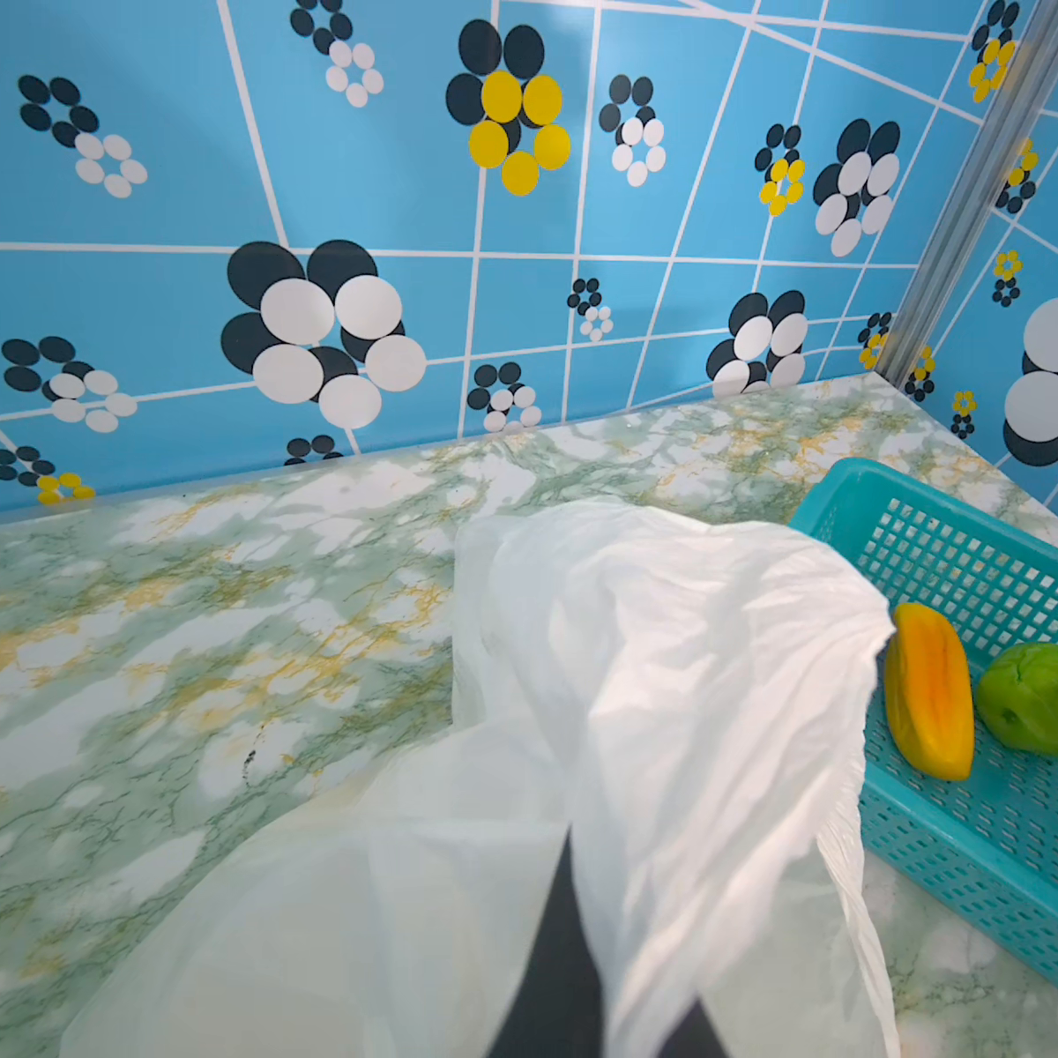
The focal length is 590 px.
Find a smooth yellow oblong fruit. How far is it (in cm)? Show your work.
Position in the image: (927, 674)
Opposite edges: (920, 604), (934, 777)
Size in the image = sqrt((934 - 920)^2 + (777 - 604)^2) = 174 px
Real size ≈ 11.6 cm
Depth = focal length * real size / size in the image = 590 * 11.6 / 174 = 39.3 cm
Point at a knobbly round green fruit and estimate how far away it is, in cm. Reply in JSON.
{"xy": [1026, 714], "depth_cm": 40.4}
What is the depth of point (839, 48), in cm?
55.2
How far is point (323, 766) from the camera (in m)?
0.365
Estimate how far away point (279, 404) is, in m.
0.538
